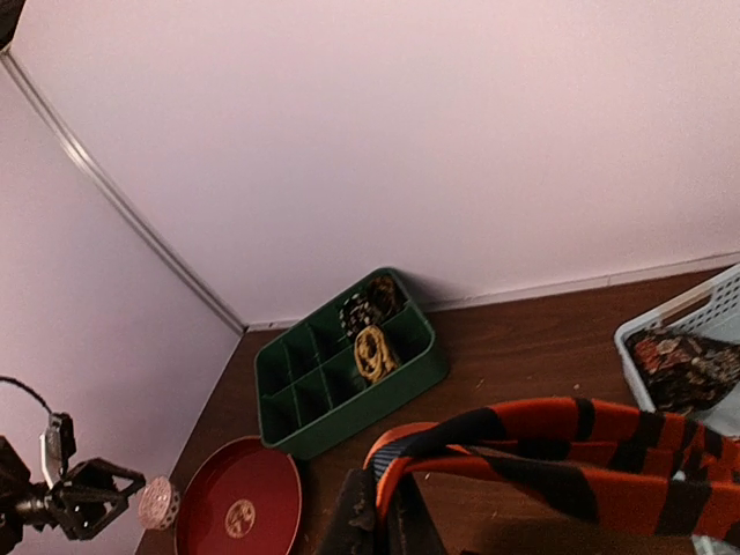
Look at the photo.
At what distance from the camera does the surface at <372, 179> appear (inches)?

About 22.4 inches

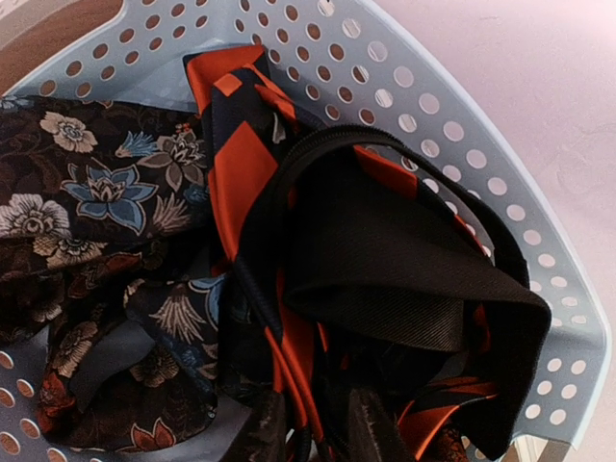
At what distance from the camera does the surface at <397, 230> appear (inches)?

About 4.1 inches

